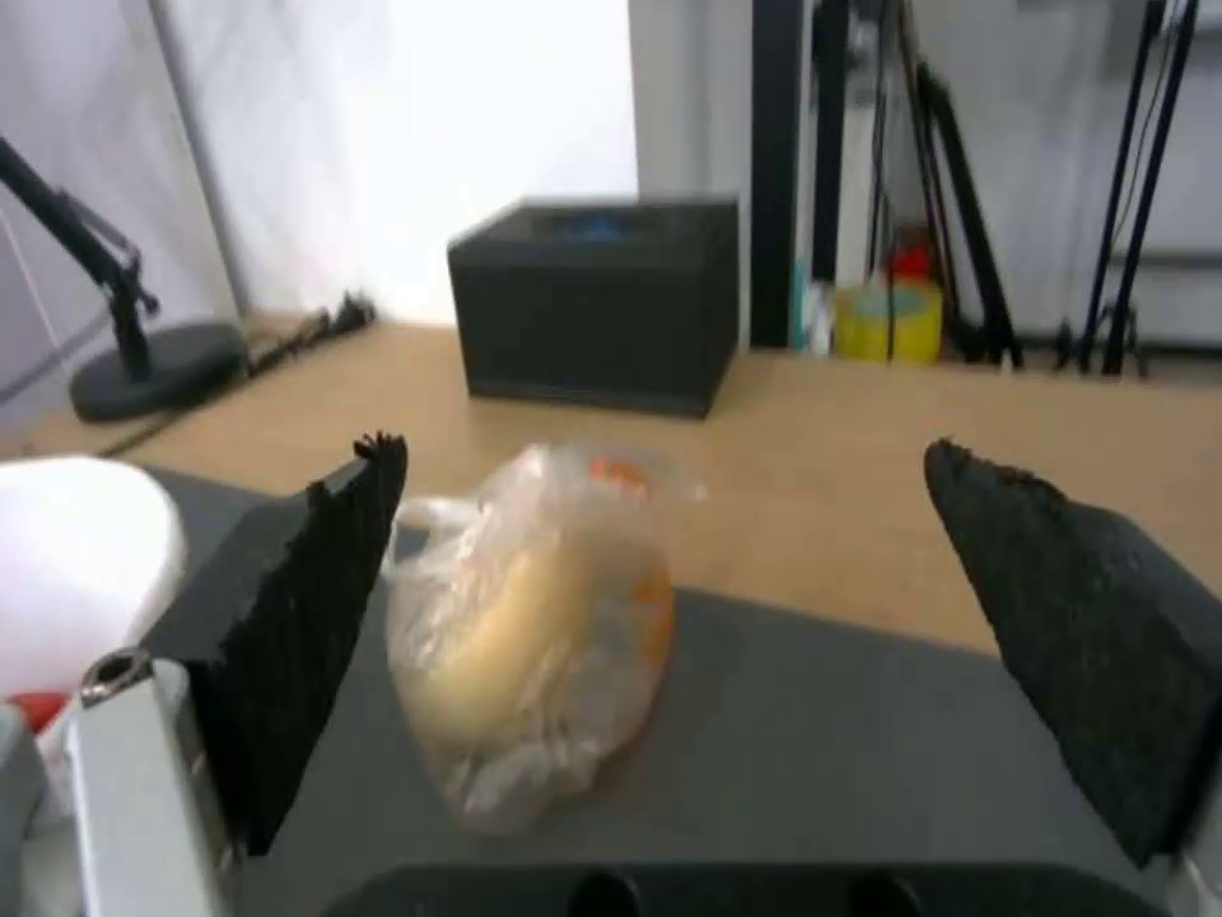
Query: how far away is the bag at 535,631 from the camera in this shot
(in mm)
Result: roughly 221 millimetres
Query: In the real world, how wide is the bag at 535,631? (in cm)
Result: roughly 10.6 centimetres
